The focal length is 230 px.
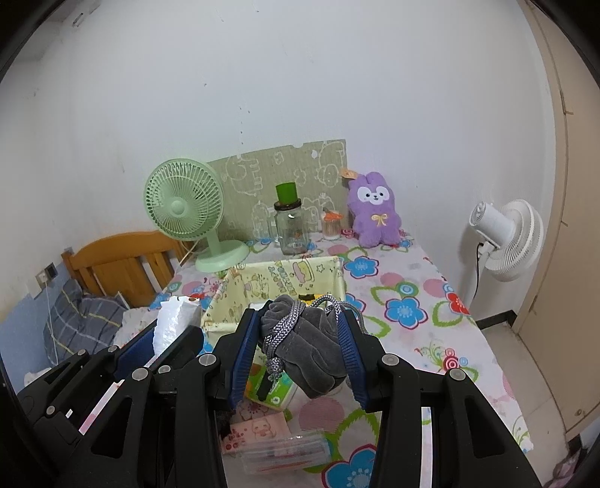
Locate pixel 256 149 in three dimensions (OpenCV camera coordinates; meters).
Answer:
(-0.126, -0.320, 0.630)

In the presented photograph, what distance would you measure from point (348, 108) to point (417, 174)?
301mm

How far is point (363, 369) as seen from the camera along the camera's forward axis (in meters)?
0.074

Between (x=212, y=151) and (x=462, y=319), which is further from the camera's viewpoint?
(x=212, y=151)

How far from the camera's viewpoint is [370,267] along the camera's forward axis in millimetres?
518

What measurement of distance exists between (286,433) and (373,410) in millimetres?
230

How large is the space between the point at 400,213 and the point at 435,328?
47.6cm

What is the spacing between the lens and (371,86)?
1.694ft

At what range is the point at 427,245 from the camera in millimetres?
754

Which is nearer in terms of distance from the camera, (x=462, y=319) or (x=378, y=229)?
(x=462, y=319)

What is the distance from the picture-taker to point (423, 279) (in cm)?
44.5

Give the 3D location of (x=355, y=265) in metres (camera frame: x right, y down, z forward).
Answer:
(0.135, 0.020, 0.535)

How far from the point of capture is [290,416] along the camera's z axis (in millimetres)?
249

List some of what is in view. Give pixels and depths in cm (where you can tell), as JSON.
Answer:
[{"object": "pink printed card", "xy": [255, 431], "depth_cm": 22.4}, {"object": "green-and-white pack", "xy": [275, 390], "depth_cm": 26.4}, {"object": "clear pencil case", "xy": [284, 452]}, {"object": "braided grey cord", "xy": [279, 338]}, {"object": "tabletop", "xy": [408, 285], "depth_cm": 43.8}]

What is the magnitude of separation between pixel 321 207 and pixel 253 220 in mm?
224

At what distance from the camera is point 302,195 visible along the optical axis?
2.289ft

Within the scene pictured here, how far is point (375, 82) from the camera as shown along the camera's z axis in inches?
19.97

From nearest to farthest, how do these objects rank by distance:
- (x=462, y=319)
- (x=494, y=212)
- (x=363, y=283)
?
1. (x=462, y=319)
2. (x=363, y=283)
3. (x=494, y=212)
